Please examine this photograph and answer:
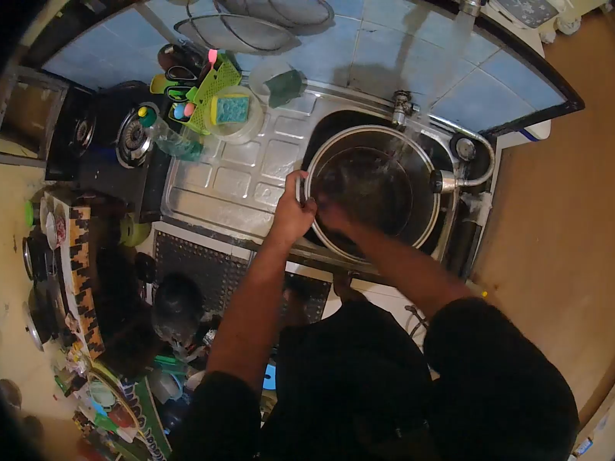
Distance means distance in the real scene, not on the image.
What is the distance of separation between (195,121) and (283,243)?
0.34 m

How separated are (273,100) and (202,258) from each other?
1.12m

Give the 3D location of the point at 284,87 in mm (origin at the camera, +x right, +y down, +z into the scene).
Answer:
(-54, -295, 425)

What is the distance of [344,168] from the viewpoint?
65.8 cm

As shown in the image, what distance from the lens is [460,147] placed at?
48.0cm

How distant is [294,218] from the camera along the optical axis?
0.42 metres

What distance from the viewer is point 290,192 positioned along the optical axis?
43.7 centimetres

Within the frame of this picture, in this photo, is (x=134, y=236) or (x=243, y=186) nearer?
(x=243, y=186)

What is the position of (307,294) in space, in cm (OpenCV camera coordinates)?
(-0.2, 35.0, 127.3)

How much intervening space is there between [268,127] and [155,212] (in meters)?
0.36

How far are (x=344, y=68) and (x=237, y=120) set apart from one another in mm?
272

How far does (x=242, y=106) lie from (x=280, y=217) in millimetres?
293

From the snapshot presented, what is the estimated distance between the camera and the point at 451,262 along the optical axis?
486 millimetres

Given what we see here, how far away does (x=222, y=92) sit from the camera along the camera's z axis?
1.484 feet

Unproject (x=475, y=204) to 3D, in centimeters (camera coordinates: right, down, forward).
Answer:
(36.8, -6.0, 42.7)

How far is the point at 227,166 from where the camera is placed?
0.54 metres

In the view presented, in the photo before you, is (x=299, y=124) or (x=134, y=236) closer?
(x=299, y=124)

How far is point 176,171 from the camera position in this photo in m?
0.54

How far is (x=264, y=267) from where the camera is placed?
0.37 meters

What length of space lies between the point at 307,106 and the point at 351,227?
310mm
